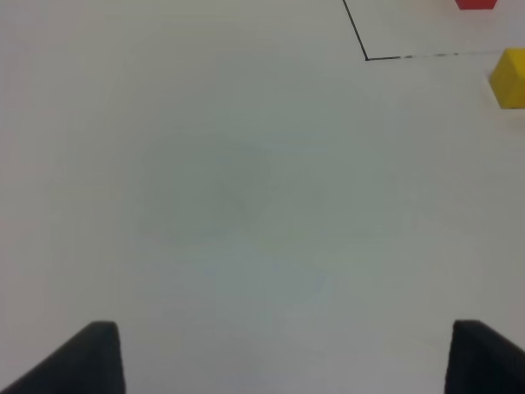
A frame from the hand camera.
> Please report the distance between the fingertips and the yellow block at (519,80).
42.5 cm
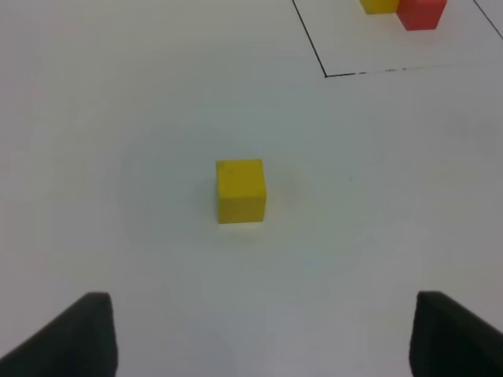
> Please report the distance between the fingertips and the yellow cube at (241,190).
26.1 cm
